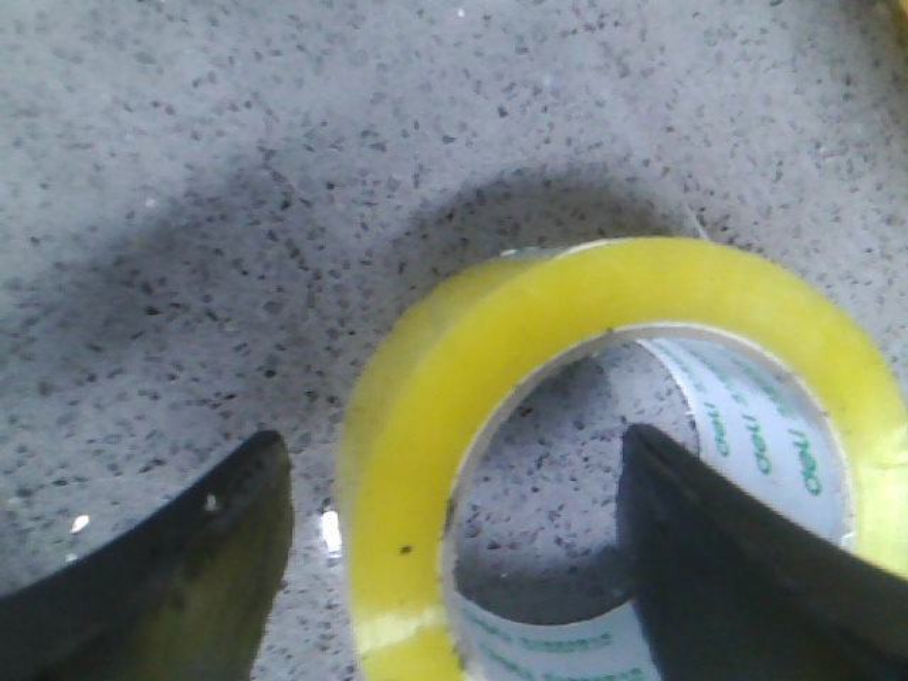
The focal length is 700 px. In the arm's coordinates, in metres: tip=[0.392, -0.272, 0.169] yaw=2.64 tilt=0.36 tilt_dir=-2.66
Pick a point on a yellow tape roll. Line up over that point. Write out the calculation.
Yellow tape roll: at (471, 348)
Where the gripper would land: (452, 511)
Gap right in the image: about 0.001 m
Gap up in the image: about 0.028 m
Image right, in the arm's axes = (cos(yaw), sin(yaw)) = (cos(2.64), sin(2.64)) = (-0.877, 0.481)
Image up, in the arm's axes = (-sin(yaw), cos(yaw)) = (-0.481, -0.877)
Move = gap right * image right + gap up * image up = 0.001 * (-0.877, 0.481) + 0.028 * (-0.481, -0.877) = (-0.014, -0.024) m
New position = tip + move = (0.392, -0.272) + (-0.014, -0.024) = (0.378, -0.296) m
Distance to move = sqrt((-0.014)^2 + (-0.024)^2) = 0.028 m
Lined up to begin with (within 0.02 m)? 0.028 >= 0.02, so no
